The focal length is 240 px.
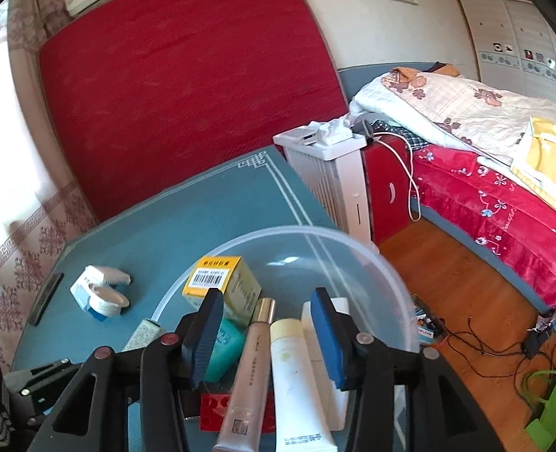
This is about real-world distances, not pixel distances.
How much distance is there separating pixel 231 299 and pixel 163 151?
119.1cm

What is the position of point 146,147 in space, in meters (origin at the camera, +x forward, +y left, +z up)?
(1.073, 0.697, 0.426)

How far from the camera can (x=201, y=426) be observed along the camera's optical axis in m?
0.117

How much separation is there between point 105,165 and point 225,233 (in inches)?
45.51

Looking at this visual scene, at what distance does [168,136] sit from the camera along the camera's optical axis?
109.6 cm

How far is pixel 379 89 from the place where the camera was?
1.173 m

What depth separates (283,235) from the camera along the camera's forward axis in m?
0.233

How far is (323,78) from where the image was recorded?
1275mm

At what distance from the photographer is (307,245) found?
0.226 m

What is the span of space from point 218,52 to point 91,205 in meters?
1.127

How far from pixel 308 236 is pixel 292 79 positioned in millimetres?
1328

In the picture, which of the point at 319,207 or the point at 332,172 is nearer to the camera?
the point at 319,207

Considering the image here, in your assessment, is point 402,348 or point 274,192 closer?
point 402,348

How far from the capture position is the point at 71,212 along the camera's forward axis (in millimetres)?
856

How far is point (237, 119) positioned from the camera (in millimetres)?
1195

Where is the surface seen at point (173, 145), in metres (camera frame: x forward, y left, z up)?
(1.125, 0.551, 0.438)

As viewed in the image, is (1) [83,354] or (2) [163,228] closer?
(1) [83,354]

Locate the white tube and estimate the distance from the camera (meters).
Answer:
(295, 386), 0.119 meters

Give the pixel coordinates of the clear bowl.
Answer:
[385, 275]

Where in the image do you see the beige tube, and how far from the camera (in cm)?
(246,382), 13.1 cm
